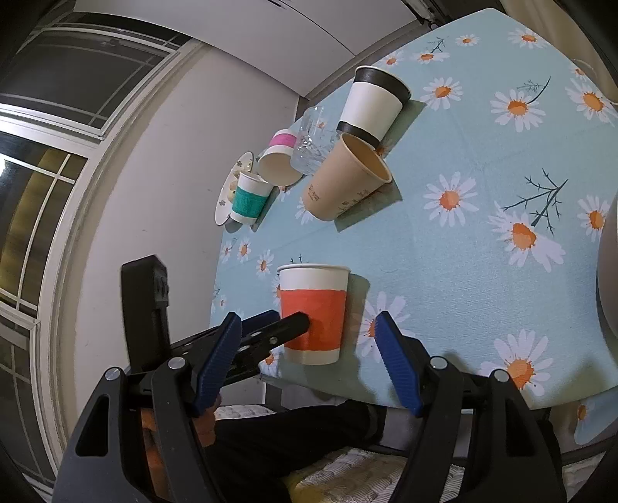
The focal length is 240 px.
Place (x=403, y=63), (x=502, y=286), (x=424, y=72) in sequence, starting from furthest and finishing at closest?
(x=403, y=63) → (x=424, y=72) → (x=502, y=286)

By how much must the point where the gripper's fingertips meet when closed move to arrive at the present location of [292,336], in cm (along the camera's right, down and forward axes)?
(-1.2, 2.7, 5.5)

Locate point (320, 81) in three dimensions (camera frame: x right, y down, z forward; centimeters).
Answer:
(9.9, -119.7, 129.8)

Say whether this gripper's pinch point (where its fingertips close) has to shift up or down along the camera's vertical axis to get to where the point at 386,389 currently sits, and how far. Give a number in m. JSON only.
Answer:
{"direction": "down", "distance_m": 0.081}

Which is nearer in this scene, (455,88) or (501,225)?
(501,225)

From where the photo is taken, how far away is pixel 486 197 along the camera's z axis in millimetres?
151

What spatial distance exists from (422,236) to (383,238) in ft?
0.14

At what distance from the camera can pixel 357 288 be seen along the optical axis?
9.41 inches

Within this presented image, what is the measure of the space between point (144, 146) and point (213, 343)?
1010mm

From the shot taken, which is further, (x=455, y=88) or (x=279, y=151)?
(x=279, y=151)

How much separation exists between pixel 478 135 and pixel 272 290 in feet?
1.12

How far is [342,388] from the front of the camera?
21.5cm

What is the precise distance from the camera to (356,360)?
0.21 m

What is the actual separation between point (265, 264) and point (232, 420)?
310 millimetres

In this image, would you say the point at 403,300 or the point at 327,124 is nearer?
the point at 403,300

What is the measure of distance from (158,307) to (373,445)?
0.65 metres

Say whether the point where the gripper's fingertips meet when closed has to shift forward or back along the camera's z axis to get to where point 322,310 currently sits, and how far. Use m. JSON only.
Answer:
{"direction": "forward", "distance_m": 0.074}

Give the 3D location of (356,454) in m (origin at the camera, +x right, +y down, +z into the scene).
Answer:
(0.114, 0.445, 0.389)

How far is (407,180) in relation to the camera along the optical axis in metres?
0.22

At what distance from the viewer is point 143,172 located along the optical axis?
0.71 m

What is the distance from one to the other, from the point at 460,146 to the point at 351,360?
0.780 feet

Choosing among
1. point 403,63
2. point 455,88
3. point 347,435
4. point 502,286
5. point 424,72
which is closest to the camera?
point 502,286

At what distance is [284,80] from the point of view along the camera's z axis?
4.224 feet

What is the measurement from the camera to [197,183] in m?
0.87

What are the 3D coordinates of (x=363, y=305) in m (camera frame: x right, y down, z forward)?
(0.057, 0.048, 0.228)

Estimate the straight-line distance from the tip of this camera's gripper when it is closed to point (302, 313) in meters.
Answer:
0.07

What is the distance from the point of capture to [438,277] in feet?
0.57
